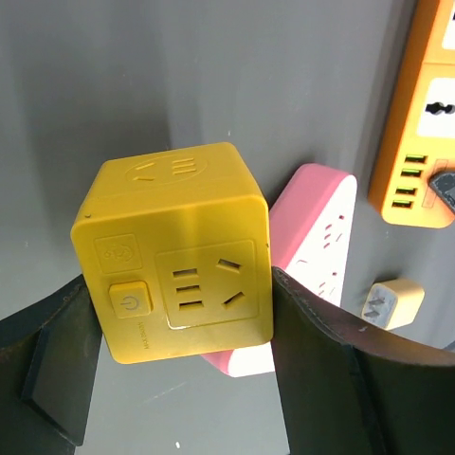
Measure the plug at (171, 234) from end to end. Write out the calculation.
Actual size ≈ 7.7 cm
Endpoints: (159, 153), (189, 354)
Apparent size = √((189 − 159)² + (354 − 153)²) = 203 px
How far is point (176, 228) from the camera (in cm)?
11.0
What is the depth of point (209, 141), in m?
0.192
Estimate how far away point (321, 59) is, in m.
0.206
